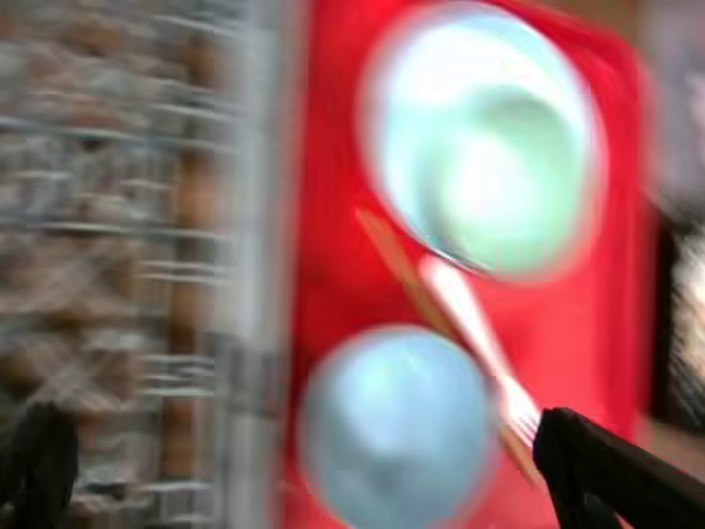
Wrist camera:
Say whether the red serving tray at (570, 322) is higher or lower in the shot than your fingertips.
Higher.

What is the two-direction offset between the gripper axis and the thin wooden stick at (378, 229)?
4.7 cm to the right and 4.9 cm down.

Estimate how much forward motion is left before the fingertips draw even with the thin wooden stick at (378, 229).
23.2 cm.

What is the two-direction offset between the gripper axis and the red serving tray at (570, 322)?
20.5 cm to the right and 13.1 cm down.

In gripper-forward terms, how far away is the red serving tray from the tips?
24.4 cm.

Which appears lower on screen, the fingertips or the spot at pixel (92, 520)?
The spot at pixel (92, 520).

